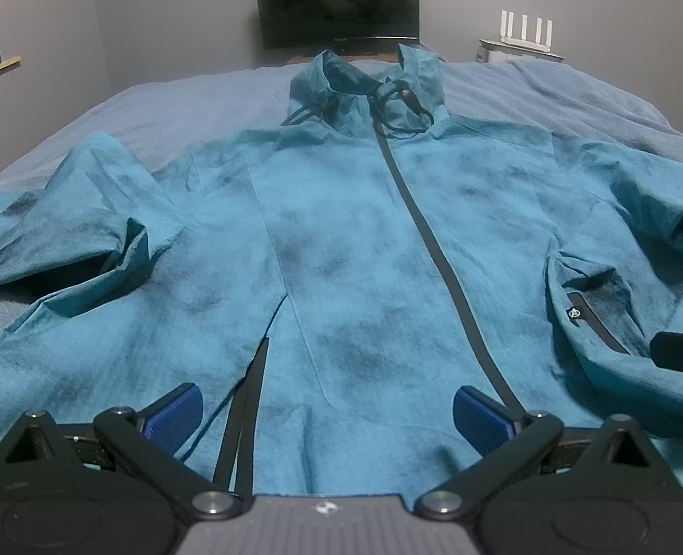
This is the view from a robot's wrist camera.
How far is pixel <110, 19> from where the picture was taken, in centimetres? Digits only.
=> 182.9
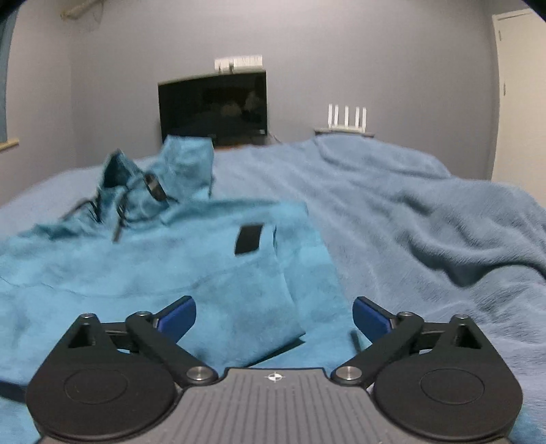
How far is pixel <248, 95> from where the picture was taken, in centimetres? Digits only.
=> 159.6
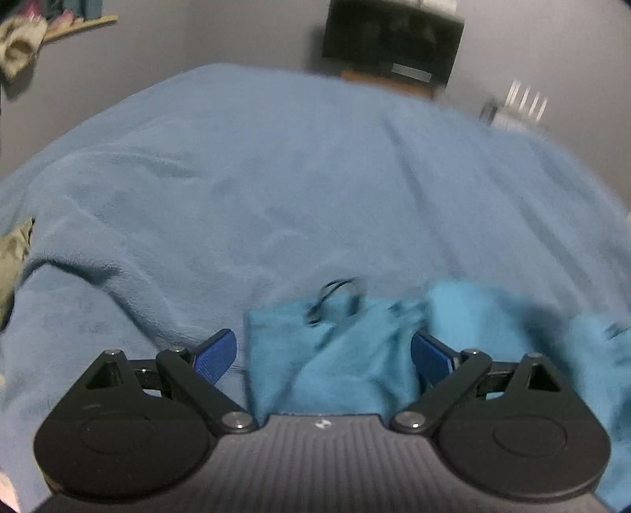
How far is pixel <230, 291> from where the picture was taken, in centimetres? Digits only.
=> 26.7
